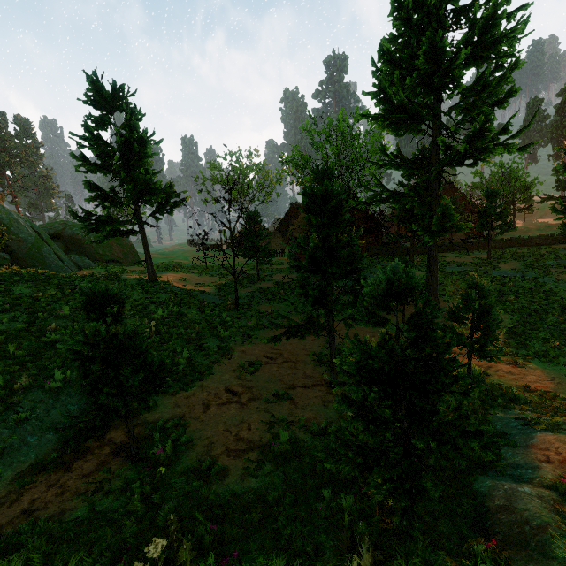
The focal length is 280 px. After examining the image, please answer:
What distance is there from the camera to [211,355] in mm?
10914

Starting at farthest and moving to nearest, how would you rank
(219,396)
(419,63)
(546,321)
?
(546,321) > (419,63) > (219,396)

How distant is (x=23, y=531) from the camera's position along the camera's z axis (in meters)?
4.16

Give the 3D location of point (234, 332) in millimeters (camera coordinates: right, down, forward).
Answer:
(-2259, 2301, 13266)

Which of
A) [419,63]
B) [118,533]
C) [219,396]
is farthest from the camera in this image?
[419,63]

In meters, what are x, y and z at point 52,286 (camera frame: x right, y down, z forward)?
(-11.12, 0.15, 13.66)

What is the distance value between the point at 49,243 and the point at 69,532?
1004 inches

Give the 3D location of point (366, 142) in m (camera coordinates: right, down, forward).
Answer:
(7.18, -12.04, 24.31)

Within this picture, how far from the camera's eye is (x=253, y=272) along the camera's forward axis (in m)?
30.0

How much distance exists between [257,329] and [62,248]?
24.6 metres

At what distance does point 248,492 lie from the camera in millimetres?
4789

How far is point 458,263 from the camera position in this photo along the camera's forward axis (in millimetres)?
25172

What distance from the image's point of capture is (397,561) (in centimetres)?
338

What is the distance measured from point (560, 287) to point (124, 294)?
78.8 feet

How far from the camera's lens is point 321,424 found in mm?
6816

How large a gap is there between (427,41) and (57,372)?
57.2 feet

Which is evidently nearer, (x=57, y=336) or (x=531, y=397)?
(x=531, y=397)

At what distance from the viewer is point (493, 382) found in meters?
9.49

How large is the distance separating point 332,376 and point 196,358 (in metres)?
5.07

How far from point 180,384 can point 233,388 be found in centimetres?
172

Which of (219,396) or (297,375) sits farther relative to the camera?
(297,375)

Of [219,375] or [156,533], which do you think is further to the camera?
[219,375]

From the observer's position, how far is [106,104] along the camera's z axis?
15586 millimetres
